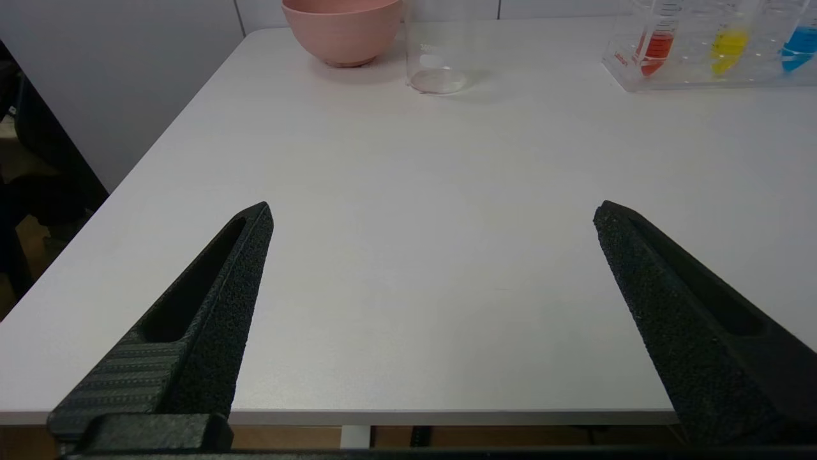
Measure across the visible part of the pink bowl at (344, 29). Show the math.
True span ≈ 12.3 cm
Edges: (293, 33), (396, 33)
Apparent span = 396 - 293 = 103 px
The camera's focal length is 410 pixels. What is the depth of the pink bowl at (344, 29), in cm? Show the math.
Distance = focal length * true span / apparent span = 410 * 12.3 / 103 = 49.0 cm
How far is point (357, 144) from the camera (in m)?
0.40
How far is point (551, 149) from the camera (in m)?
0.37
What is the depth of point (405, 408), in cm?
21.5
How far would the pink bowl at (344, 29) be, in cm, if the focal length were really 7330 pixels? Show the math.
Distance = focal length * true span / apparent span = 7330 * 12.3 / 103 = 875.3 cm
